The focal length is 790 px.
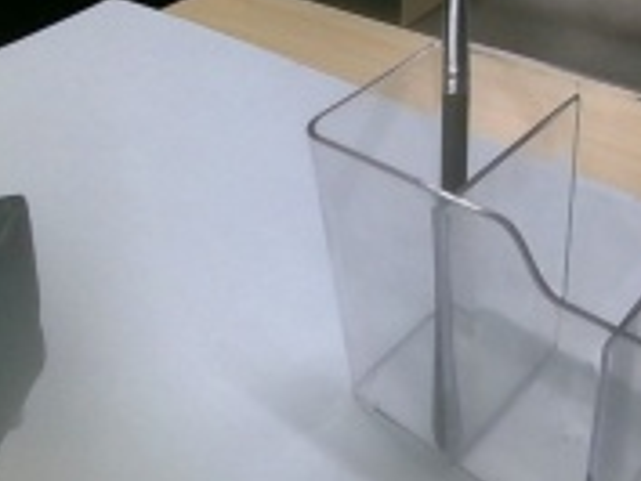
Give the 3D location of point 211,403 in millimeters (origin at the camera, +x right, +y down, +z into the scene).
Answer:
(-35, 52, 260)

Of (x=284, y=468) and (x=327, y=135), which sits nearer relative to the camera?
(x=327, y=135)

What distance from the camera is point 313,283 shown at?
297mm

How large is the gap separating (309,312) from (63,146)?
7.15 inches

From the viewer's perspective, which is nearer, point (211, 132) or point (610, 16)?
point (211, 132)

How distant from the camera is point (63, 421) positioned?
0.26 m

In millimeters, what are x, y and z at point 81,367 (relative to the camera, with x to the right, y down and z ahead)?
(-83, 43, 280)

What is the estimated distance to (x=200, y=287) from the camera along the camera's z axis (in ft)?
0.99

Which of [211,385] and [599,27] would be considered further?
[599,27]

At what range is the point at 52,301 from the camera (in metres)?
0.31

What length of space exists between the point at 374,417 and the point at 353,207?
0.274ft

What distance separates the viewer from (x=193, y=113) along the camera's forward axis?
403 mm

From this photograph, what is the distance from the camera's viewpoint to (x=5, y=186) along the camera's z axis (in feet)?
1.23

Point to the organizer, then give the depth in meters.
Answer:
(588, 338), 0.157 meters

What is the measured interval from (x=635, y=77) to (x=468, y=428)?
157.3 cm

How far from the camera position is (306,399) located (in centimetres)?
25.6

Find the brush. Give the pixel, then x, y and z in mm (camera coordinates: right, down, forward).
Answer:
(454, 66), at (37, -48, 212)

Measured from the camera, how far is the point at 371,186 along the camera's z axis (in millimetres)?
183

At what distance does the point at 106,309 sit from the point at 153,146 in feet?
0.36
